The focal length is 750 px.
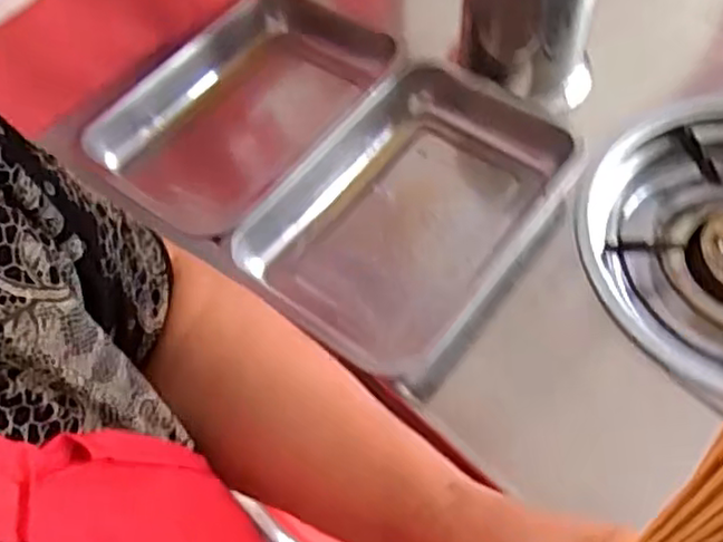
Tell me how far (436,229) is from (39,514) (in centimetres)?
54.4

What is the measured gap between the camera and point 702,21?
94.5cm

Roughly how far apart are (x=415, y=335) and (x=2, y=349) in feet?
1.542

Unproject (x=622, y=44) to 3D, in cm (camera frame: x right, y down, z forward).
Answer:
(33.4, -29.1, 95.6)

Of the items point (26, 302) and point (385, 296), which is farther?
point (385, 296)

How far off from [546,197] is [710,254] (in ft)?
0.620

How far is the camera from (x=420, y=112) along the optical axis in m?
0.790

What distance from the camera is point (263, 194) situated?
69.0 cm

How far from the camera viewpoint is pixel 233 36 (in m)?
0.884

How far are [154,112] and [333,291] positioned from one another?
0.960 feet

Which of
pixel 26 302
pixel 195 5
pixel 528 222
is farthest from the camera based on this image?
pixel 195 5

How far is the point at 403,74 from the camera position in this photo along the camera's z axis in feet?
2.591

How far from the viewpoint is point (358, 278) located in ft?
2.281

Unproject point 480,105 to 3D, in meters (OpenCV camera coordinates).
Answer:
(0.123, -0.172, 0.773)

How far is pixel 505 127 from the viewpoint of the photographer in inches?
29.87

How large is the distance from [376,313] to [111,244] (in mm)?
390

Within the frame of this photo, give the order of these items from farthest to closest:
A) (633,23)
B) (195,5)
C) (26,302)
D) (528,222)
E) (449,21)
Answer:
(449,21) → (633,23) → (195,5) → (528,222) → (26,302)

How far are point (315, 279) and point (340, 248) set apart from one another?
4.2 centimetres

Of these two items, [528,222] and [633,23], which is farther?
[633,23]

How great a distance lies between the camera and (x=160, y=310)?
34.5 centimetres

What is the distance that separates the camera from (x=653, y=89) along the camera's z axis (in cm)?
98.0

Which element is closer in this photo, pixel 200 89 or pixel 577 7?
pixel 577 7

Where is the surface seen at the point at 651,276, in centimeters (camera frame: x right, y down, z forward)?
(29.3, 0.5, 75.6)
